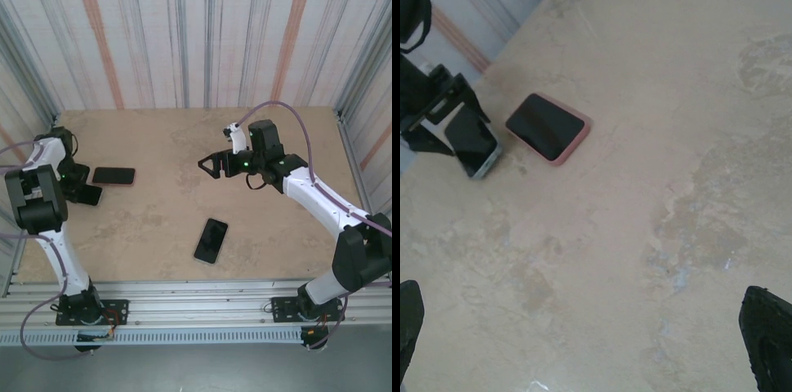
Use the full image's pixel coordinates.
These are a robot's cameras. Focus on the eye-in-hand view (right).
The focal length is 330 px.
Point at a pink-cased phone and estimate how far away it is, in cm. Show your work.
Location: (548, 127)
Opposite edges: (531, 147), (564, 105)
Apparent size = √((564 - 531)² + (147 - 105)²) = 53 px
Physical size ≈ 7.7 cm
Depth = focal length · physical size / apparent size = 330 · 7.7 / 53 = 47.9 cm
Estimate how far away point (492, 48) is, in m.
0.704
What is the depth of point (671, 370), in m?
0.268
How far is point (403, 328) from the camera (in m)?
0.088
